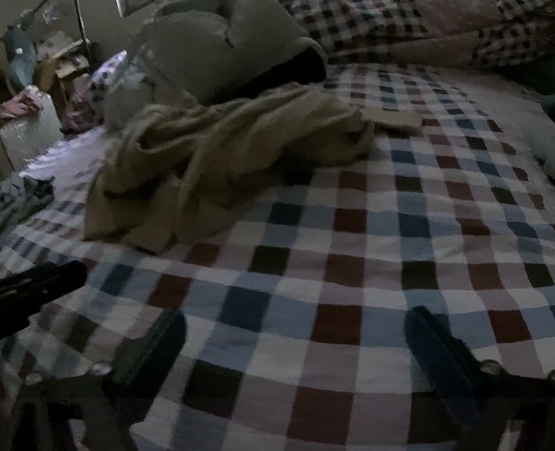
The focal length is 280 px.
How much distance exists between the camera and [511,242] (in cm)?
15.7

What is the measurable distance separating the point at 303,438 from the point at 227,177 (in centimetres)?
18.2

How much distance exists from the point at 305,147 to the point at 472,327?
0.189 metres

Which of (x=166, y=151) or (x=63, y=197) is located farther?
(x=63, y=197)

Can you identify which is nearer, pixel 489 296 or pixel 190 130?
pixel 489 296

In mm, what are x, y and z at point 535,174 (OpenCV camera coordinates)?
(283, -59, 209)

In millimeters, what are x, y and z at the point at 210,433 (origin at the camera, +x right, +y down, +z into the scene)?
(-30, 87, 92)

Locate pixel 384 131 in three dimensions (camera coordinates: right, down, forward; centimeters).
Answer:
(12.2, -11.0, 29.7)

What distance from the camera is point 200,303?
0.498ft

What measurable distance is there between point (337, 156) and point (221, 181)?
0.108m

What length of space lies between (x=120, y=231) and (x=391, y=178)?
0.820 feet

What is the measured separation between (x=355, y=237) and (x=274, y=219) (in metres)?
0.063

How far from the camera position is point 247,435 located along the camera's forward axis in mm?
91

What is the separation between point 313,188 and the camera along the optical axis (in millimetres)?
235

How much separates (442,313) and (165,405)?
150 millimetres

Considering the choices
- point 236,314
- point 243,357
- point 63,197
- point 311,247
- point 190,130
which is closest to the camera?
point 243,357

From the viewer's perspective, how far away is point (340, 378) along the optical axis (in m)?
0.108

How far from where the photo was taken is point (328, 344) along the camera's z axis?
0.127m

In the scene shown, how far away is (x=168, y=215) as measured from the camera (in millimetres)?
210

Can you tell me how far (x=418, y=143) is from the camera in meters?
0.272

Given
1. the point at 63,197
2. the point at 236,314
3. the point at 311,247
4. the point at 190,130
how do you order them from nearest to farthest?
the point at 236,314 < the point at 311,247 < the point at 190,130 < the point at 63,197

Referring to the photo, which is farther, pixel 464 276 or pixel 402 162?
pixel 402 162

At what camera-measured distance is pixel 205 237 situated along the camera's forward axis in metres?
0.211
